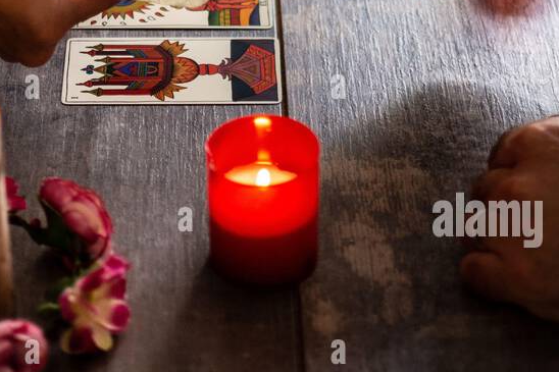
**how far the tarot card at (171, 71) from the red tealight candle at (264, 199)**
Measured in 3D, the distance from the tarot card at (171, 71) to the red tealight candle at (264, 199) is 17.7 cm.

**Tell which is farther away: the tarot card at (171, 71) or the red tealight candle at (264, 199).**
Of the tarot card at (171, 71) and the red tealight candle at (264, 199), the one with the larger depth is the tarot card.

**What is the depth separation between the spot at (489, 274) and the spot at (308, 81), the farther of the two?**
Compared with the spot at (489, 274), the spot at (308, 81) is farther from the lens by 15.2 cm.

